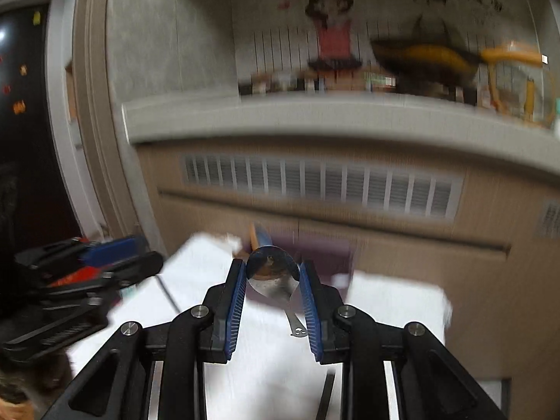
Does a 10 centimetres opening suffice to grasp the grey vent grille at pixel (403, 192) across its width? Yes
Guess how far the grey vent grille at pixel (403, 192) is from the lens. 34.2 centimetres
